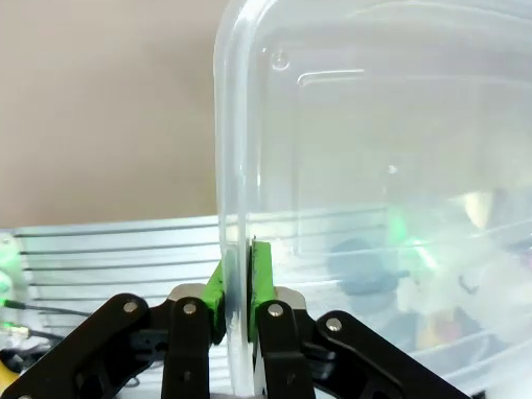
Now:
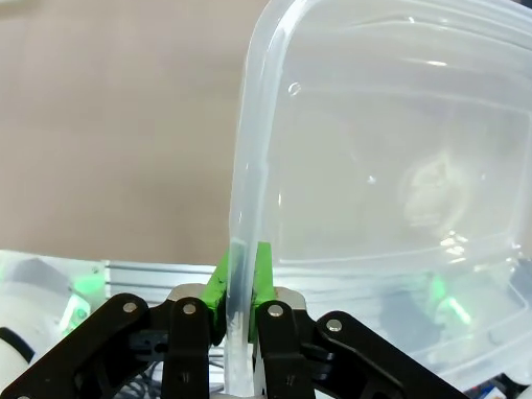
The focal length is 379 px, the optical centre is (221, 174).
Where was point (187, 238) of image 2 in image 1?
[47, 194]
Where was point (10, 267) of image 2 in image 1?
out of view
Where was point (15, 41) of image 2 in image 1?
out of view
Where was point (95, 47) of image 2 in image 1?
out of view
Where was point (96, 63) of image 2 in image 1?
out of view
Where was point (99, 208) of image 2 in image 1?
out of view
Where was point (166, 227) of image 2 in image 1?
[23, 184]
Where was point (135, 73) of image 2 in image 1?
out of view
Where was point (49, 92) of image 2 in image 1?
out of view
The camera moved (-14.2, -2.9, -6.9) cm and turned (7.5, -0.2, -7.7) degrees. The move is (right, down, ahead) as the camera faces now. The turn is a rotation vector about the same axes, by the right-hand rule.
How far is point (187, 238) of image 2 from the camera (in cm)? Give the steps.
In image 1: (47, 194)
Lens distortion: too large to triangulate
Depth by eye ≈ 42.3 cm
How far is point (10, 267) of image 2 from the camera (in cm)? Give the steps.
In image 1: out of view, so can't triangulate
Depth by eye ≈ 54.2 cm
